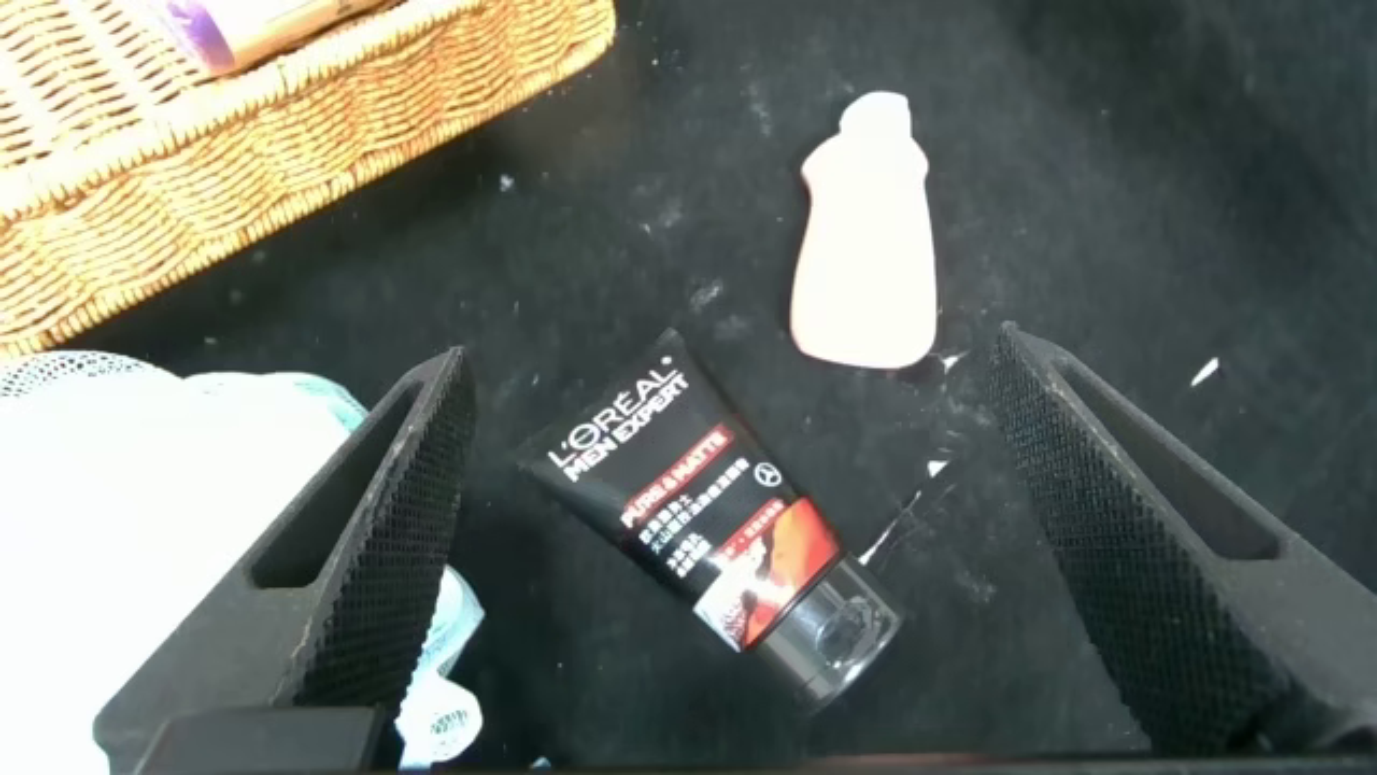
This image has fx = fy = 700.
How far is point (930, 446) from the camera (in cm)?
27.4
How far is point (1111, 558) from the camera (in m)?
0.087
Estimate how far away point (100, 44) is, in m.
0.243
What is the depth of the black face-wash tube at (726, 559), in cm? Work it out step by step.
Physical size: about 12.2 cm
Edge pixels: (599, 399), (836, 696)
Size in pixels = sqrt((836 - 599)^2 + (696 - 399)^2) = 380 px
Depth = focal length * physical size / size in pixels = 700 * 12.2 / 380 = 22.5 cm
